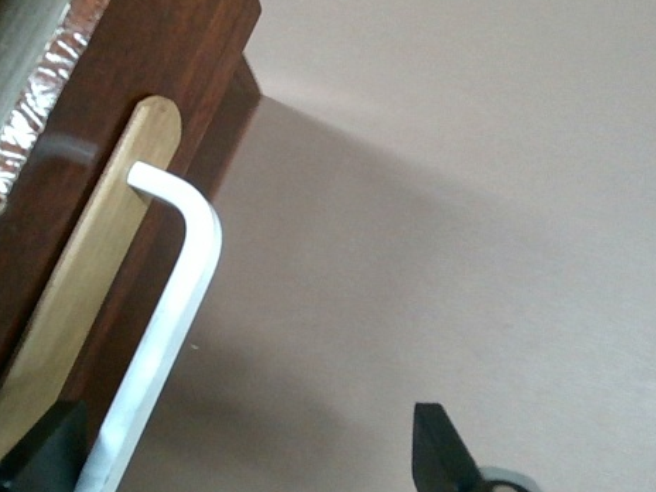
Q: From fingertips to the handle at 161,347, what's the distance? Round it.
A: 5 centimetres away.
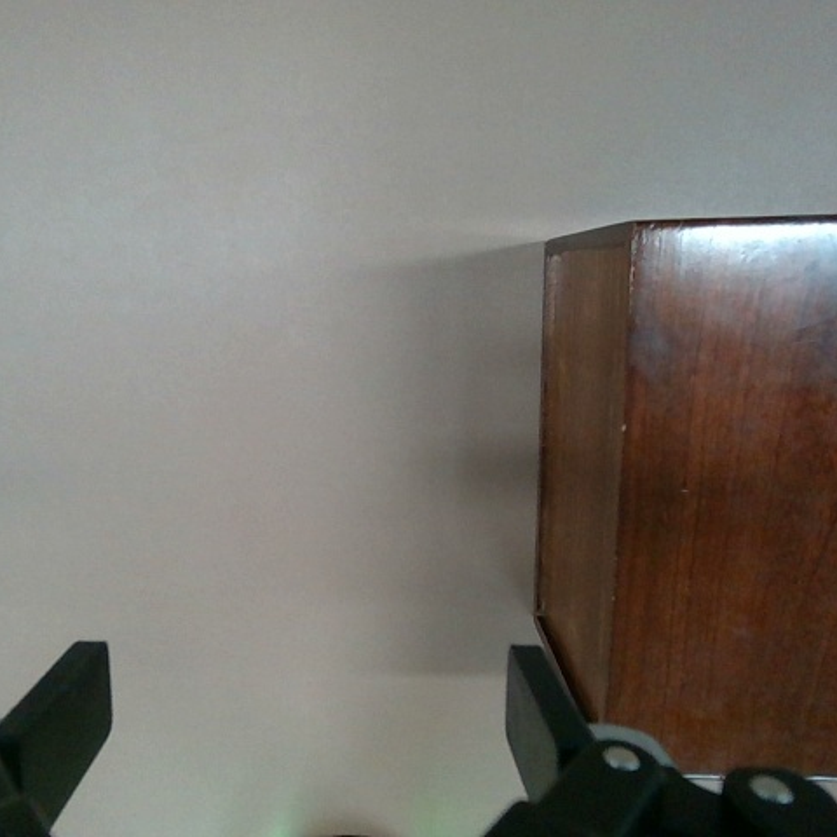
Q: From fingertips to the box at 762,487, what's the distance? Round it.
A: 34 centimetres away.
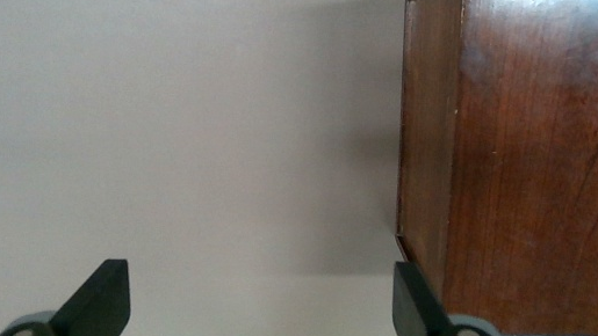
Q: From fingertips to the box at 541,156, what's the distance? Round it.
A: 34 centimetres away.
